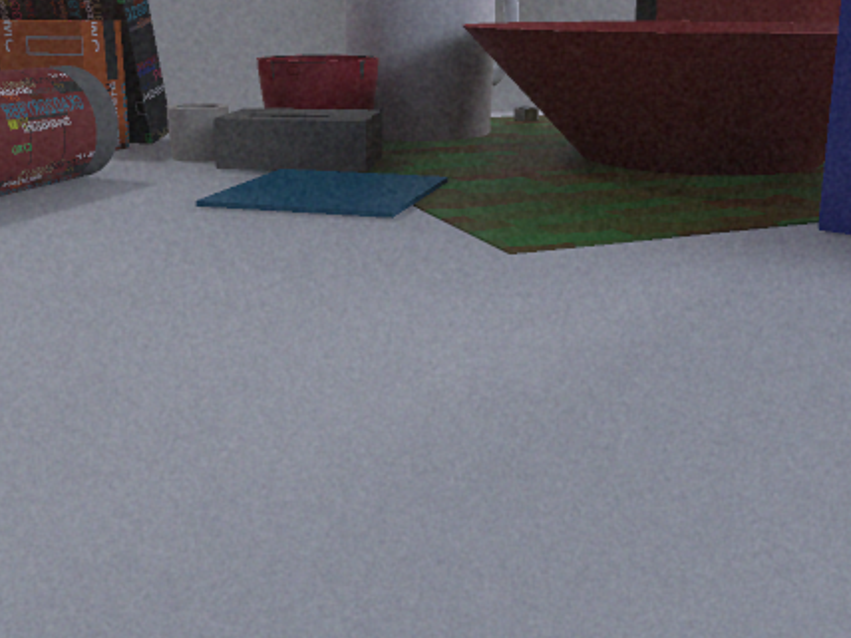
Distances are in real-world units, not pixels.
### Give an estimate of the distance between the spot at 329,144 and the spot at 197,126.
3.0 inches.

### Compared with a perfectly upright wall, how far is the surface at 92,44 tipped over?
0°.

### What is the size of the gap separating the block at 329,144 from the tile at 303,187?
0.4 inches.

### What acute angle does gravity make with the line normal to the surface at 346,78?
85°.

